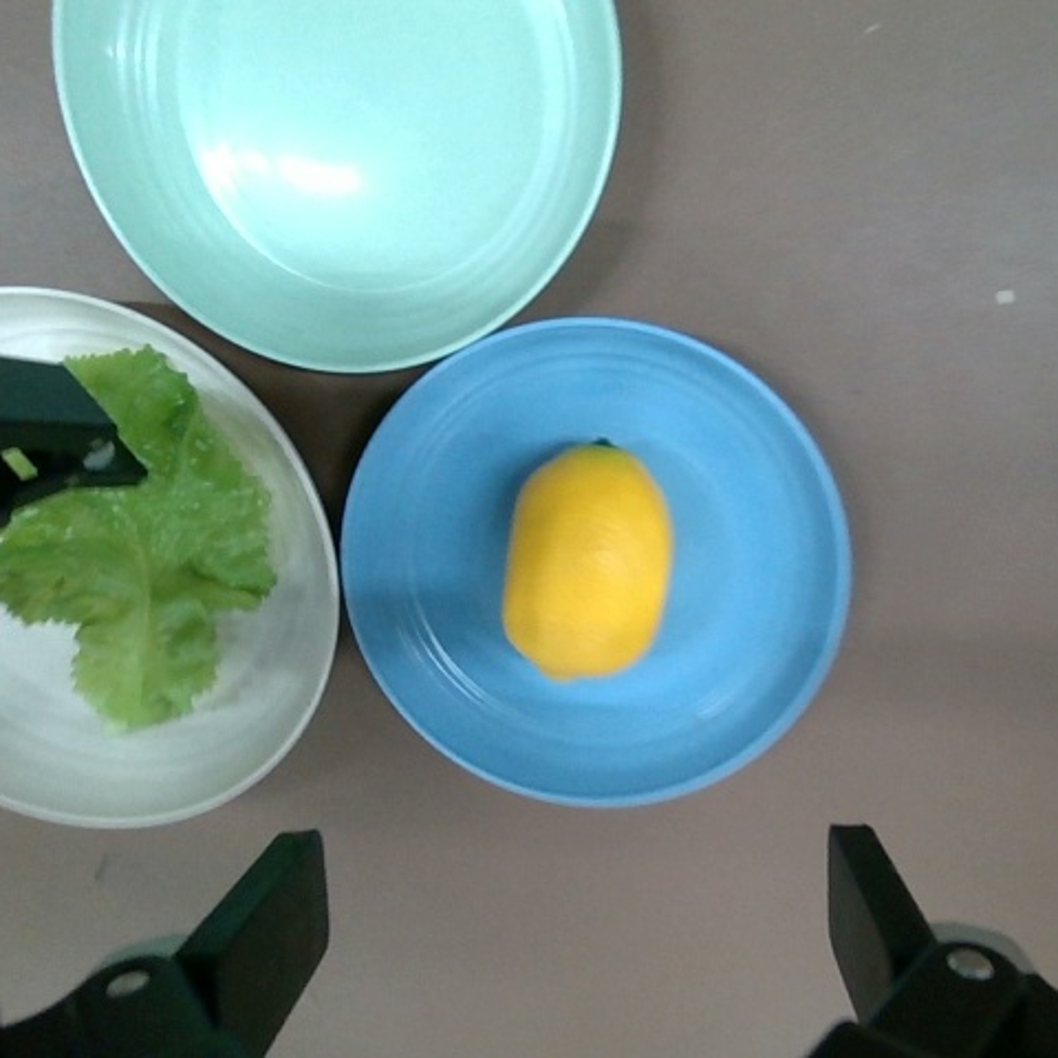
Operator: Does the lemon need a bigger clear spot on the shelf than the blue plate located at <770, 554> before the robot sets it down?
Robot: no
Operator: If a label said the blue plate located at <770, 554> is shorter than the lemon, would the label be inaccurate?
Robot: yes
